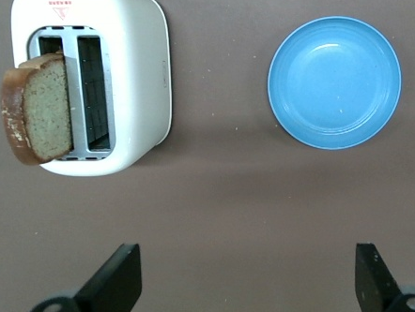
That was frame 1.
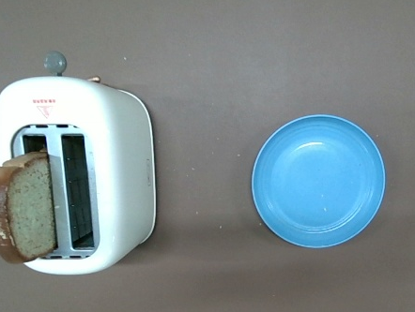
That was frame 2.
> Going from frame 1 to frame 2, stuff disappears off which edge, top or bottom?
bottom
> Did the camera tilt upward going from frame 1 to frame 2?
yes
